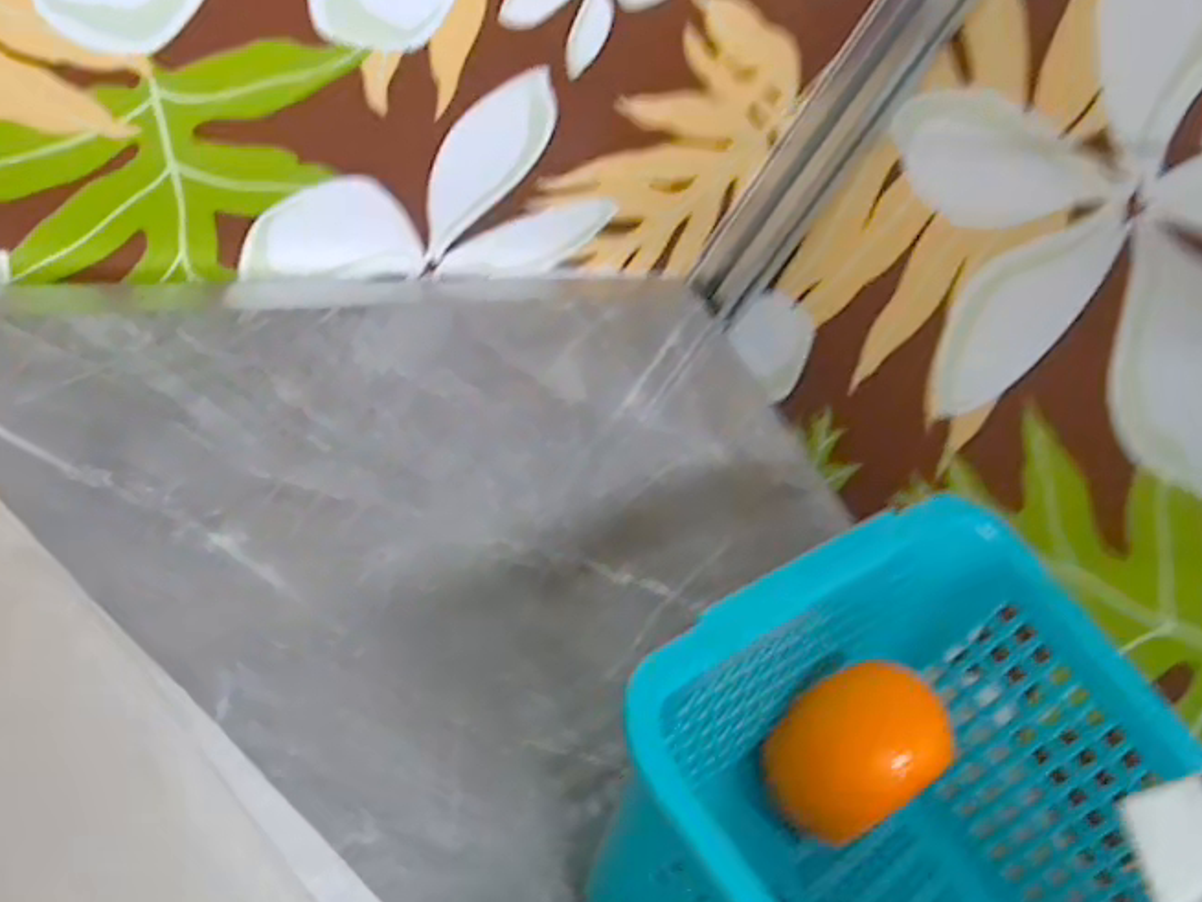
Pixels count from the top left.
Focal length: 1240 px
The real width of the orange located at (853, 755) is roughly 8 centimetres.
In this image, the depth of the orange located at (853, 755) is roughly 49 centimetres.
